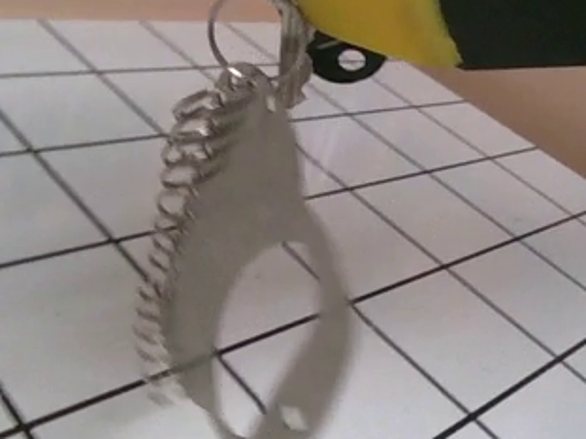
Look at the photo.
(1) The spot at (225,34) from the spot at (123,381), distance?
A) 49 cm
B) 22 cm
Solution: A) 49 cm
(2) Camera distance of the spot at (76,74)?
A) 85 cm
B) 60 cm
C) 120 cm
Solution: B) 60 cm
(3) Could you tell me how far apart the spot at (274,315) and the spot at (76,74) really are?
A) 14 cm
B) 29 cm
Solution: B) 29 cm
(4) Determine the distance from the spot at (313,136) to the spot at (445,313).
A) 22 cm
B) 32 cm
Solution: A) 22 cm
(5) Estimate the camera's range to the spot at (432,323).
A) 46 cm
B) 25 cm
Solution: A) 46 cm
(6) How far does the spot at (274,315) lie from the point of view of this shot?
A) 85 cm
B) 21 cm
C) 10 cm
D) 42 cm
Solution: D) 42 cm
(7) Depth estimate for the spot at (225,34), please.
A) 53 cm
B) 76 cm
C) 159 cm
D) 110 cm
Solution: B) 76 cm
